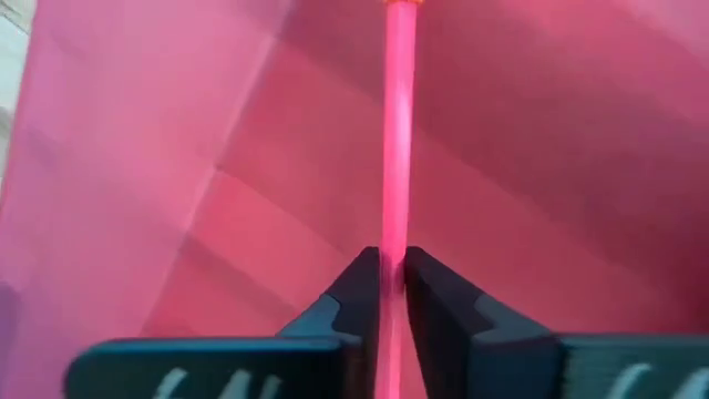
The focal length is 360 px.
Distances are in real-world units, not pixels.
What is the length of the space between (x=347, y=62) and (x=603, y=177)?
0.289 feet

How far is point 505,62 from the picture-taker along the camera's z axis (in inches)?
4.19

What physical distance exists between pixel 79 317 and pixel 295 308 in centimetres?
12.2

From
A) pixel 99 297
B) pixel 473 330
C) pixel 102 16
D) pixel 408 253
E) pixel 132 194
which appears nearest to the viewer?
pixel 473 330

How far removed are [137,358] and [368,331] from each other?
1.46 inches

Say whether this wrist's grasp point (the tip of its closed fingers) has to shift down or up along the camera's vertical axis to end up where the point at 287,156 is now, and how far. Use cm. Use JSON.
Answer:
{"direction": "up", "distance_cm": 3.4}

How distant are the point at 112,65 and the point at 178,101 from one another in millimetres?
30

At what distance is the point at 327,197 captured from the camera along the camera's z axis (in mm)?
132

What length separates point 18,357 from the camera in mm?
202

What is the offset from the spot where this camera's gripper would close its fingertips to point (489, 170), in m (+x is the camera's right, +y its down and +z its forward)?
(0.031, -0.028, 0.007)

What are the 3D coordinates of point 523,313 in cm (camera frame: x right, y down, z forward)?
(5.8, 4.0, 12.8)

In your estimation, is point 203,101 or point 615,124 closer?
point 615,124

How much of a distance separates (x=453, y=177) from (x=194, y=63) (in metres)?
0.10

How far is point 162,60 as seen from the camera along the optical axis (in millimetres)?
130

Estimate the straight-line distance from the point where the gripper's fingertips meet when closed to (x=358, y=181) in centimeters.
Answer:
3.3

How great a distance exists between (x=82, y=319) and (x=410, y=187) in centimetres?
18.1

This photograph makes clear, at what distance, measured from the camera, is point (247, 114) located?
0.423 feet

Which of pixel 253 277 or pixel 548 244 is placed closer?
pixel 548 244

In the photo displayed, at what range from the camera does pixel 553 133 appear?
109 mm

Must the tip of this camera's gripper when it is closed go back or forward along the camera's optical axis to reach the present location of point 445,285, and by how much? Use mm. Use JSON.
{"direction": "back", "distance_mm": 30}

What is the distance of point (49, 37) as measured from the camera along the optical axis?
137mm

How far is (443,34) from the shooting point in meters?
0.11

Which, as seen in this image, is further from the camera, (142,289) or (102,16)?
(142,289)

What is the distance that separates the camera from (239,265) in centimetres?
14.9

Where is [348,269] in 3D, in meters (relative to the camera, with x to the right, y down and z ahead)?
(-0.003, 0.017, 0.087)

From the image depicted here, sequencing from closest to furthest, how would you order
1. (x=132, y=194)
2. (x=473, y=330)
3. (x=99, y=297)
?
(x=473, y=330)
(x=132, y=194)
(x=99, y=297)

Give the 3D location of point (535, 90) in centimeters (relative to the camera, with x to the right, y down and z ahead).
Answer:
(5.2, -3.3, 10.7)
